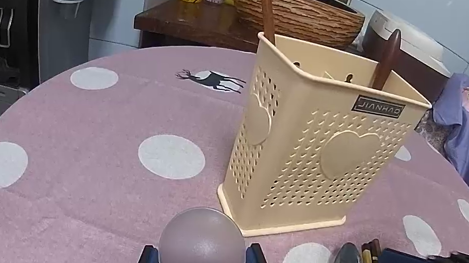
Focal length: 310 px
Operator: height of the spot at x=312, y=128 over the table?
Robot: roughly 11.8 cm
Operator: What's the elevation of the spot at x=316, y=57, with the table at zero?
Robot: roughly 14.3 cm
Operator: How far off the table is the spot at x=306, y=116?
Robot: roughly 12.7 cm
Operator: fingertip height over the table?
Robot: roughly 9.4 cm
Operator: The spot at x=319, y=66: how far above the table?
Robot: roughly 13.6 cm
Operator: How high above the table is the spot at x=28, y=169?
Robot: roughly 0.0 cm
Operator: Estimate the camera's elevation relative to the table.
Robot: roughly 20.7 cm
